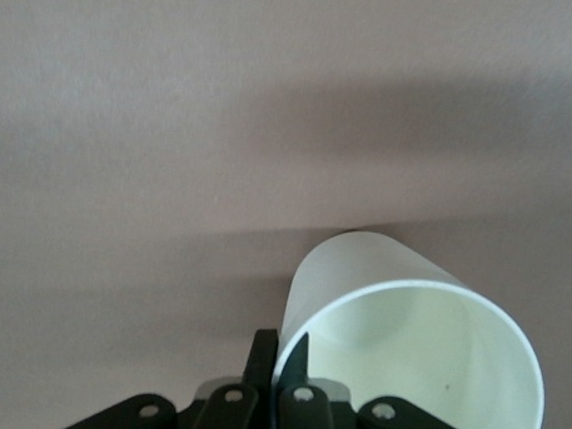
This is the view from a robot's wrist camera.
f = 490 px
- What's the depth of the surface at (x=149, y=209) in this frame? Answer in a sentence.
- It's about 21.1 centimetres away.
- Along the viewing direction, how far away is the surface at (x=119, y=4)? Tell me briefly.
- Maybe 19.1 centimetres.
- What's the spatial distance between the surface at (x=446, y=113) and the surface at (x=378, y=208)? Tell me briefly.
- Looks like 4.8 centimetres.
- How far does the surface at (x=503, y=259) lie from the point of view of this shot? Tell me briefly.
- Estimated at 20.9 centimetres.
- Does the surface at (x=408, y=46) sit beyond the 30 centimetres mark from the camera? Write 1 for yes and 0 for no.
- 0
- How much distance lies between the surface at (x=503, y=259) and the surface at (x=119, y=4), point to point? Tell me briefly.
- Straight line: 19.3 centimetres.
